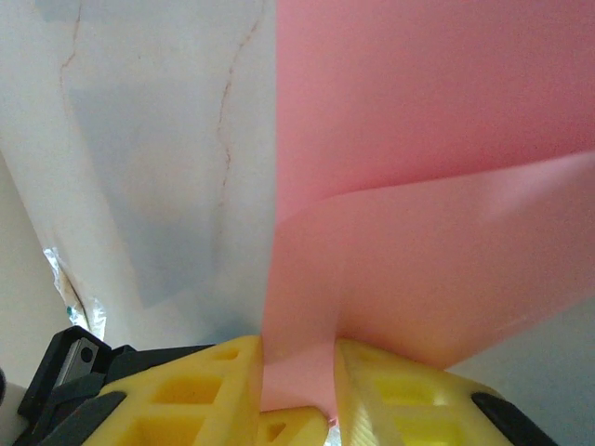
### What's the range from the camera to the spot at (421,103)?
A: 64mm
B: 34mm
C: 230mm
D: 121mm
A

### Can you tell how far the spot at (306,192) is from the camera?
A: 93mm
B: 193mm
A

### How far is the spot at (258,181) from me, looking through this camera?
A: 209mm
B: 27mm
C: 106mm
D: 54mm
C

